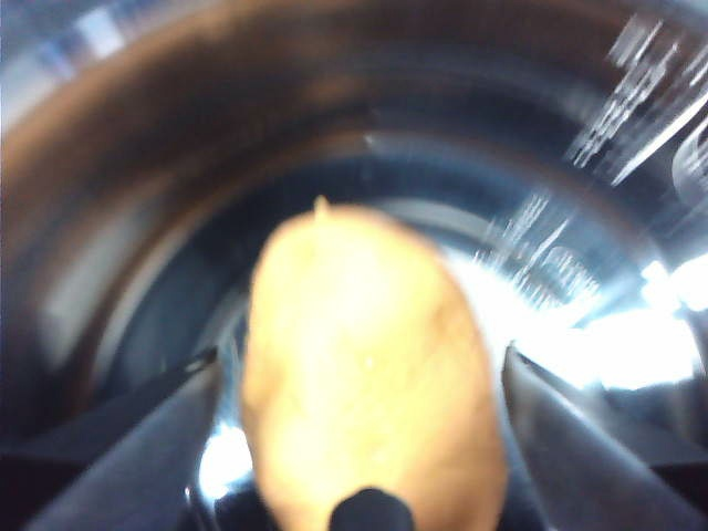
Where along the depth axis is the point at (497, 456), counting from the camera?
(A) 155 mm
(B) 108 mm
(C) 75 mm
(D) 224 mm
B
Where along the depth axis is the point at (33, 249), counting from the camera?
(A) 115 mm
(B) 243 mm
A
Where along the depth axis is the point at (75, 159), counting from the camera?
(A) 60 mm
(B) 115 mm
B
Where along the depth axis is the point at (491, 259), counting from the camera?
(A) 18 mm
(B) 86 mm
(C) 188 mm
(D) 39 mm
C
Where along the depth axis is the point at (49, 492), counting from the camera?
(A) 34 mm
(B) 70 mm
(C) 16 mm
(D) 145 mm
B
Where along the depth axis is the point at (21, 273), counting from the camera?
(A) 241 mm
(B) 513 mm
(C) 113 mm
C
